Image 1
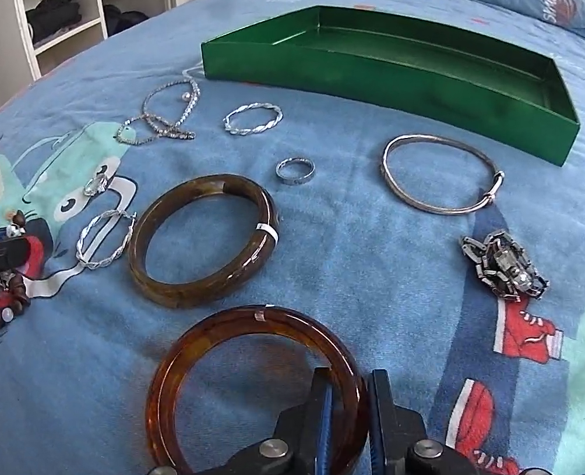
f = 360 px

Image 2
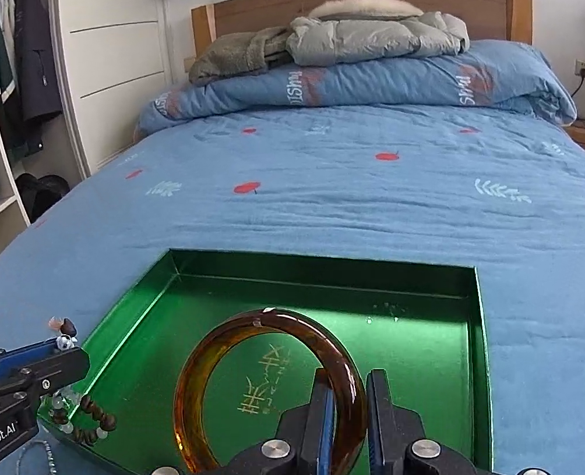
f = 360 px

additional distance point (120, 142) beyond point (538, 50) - 41 cm
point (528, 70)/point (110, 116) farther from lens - point (110, 116)
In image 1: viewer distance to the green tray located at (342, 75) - 24 cm
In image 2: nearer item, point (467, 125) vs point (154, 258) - point (154, 258)
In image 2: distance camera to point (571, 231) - 35 cm
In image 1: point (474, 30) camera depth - 49 cm
